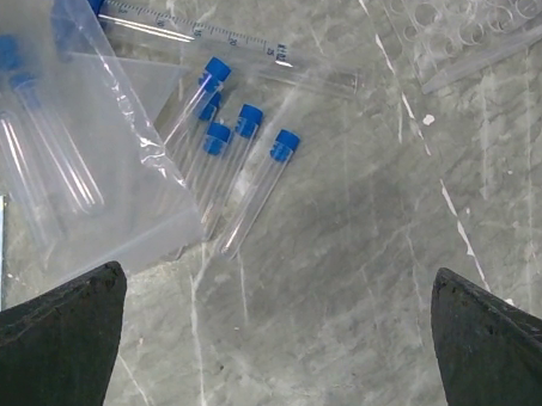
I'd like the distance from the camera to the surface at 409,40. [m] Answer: Its depth is about 0.316 meters.
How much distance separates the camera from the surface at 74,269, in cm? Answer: 30.3 centimeters, roughly.
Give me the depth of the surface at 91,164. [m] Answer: I'd say 0.302 meters.
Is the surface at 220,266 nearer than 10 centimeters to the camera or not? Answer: No
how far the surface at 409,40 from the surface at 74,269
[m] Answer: About 0.243 meters, straight-line.
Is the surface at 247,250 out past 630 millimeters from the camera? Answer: No
